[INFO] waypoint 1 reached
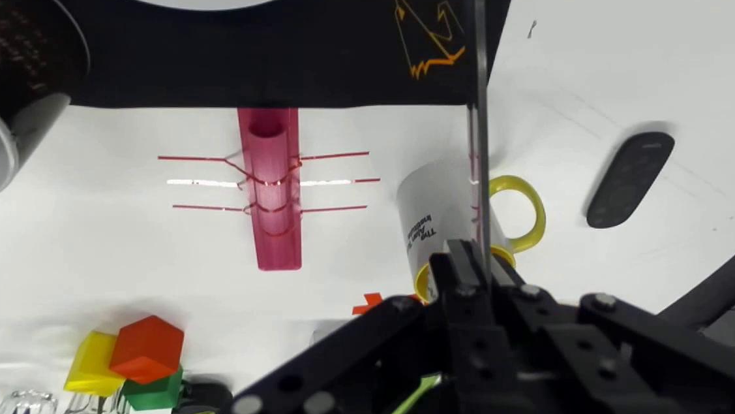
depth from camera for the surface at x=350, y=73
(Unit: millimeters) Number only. 321
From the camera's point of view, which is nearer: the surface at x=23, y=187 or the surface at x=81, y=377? surface at x=23, y=187
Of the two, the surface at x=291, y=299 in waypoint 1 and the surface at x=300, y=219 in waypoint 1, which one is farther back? surface at x=291, y=299 in waypoint 1
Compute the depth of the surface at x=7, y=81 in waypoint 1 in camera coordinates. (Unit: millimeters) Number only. 225
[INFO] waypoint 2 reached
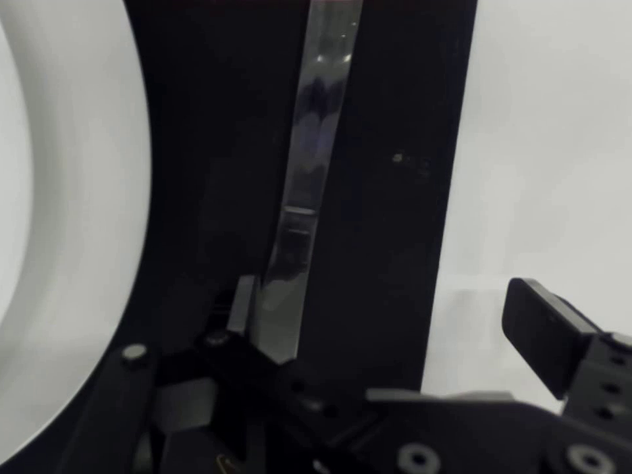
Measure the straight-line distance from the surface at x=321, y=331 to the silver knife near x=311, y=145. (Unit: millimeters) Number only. 68
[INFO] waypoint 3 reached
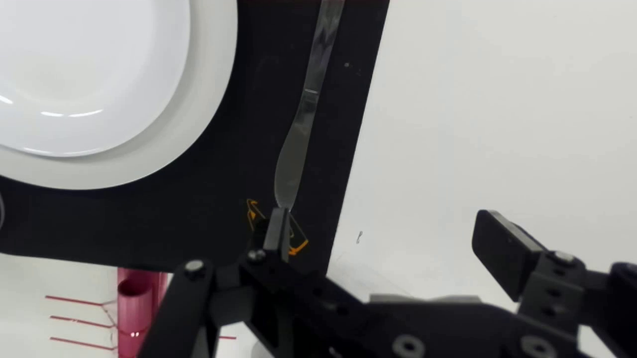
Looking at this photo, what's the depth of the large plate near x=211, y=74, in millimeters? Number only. 223
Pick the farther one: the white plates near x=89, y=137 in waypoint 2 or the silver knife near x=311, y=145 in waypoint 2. silver knife
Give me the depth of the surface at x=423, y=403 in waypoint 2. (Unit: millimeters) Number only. 88
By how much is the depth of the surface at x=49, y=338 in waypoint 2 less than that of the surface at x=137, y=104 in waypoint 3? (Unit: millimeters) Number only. 108
